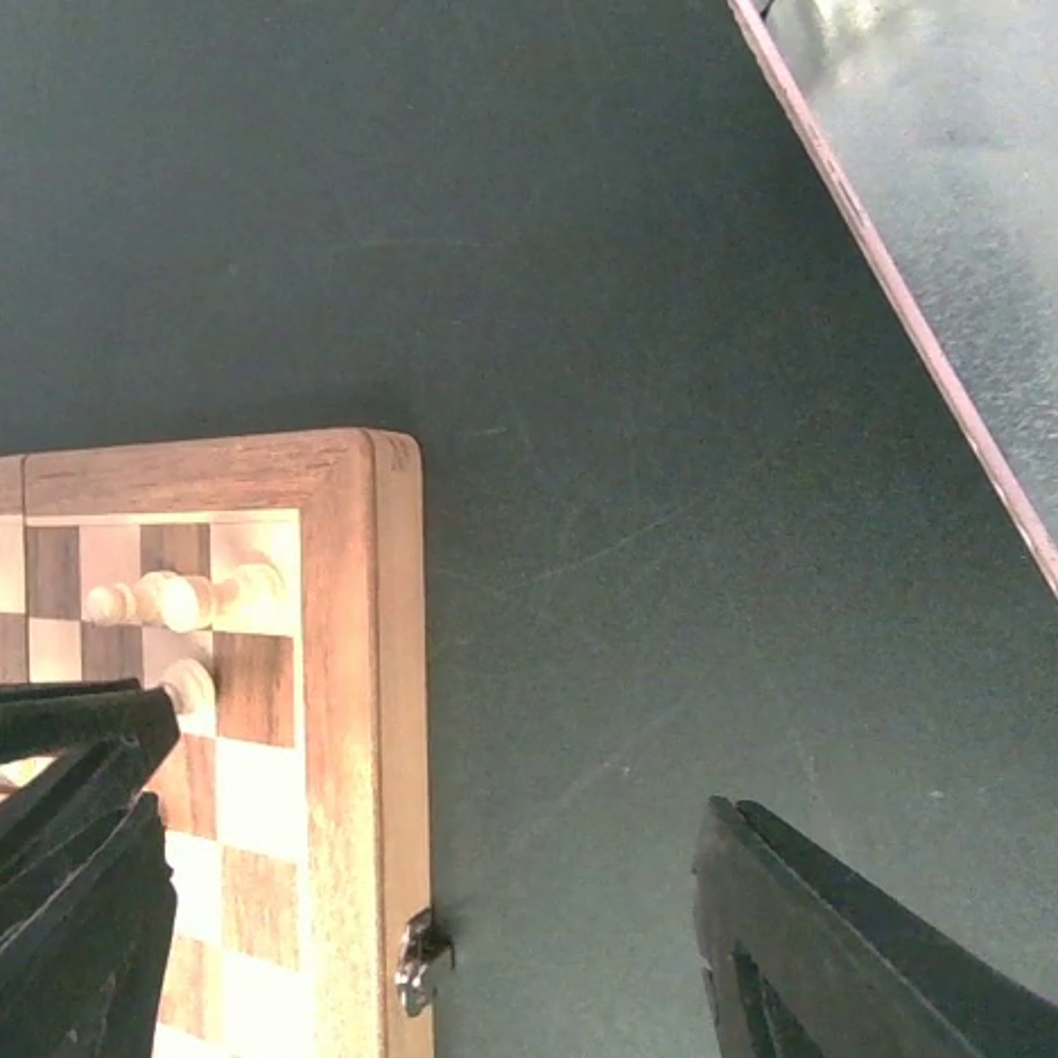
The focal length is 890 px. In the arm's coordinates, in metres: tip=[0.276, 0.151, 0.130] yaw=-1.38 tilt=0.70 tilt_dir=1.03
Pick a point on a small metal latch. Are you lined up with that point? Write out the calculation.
Small metal latch: at (428, 955)
Where the gripper would land if lowered straight down: (721, 690)
Error right in the picture ≈ -0.073 m
Error up in the picture ≈ -0.076 m
Picture right, in the arm's axes = (cos(yaw), sin(yaw)) = (cos(-1.38), sin(-1.38)) = (0.190, -0.982)
Picture up, in the arm's axes = (-sin(yaw), cos(yaw)) = (0.982, 0.190)
Move = error right * picture right + error up * picture up = -0.073 * (0.190, -0.982) + (-0.076) * (0.982, 0.190) = (-0.089, 0.057) m
New position = tip + move = (0.276, 0.151) + (-0.089, 0.057) = (0.187, 0.208) m
Length of the move = sqrt((-0.089)^2 + 0.057^2) = 0.106 m
Lined up (within 0.02 m)? 0.106 >= 0.02, so no
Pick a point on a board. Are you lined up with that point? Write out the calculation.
Board: at (292, 785)
Where the gripper would land if lowered straight down: (721, 690)
Error right in the picture ≈ -0.105 m
Error up in the picture ≈ -0.032 m
Picture right, in the arm's axes = (cos(yaw), sin(yaw)) = (cos(-1.38), sin(-1.38)) = (0.190, -0.982)
Picture up, in the arm's axes = (-sin(yaw), cos(yaw)) = (0.982, 0.190)
Move = error right * picture right + error up * picture up = -0.105 * (0.190, -0.982) + (-0.032) * (0.982, 0.190) = (-0.051, 0.097) m
New position = tip + move = (0.276, 0.151) + (-0.051, 0.097) = (0.225, 0.248) m
Length of the move = sqrt((-0.051)^2 + 0.097^2) = 0.110 m
Lined up (within 0.02 m)? 0.110 >= 0.02, so no
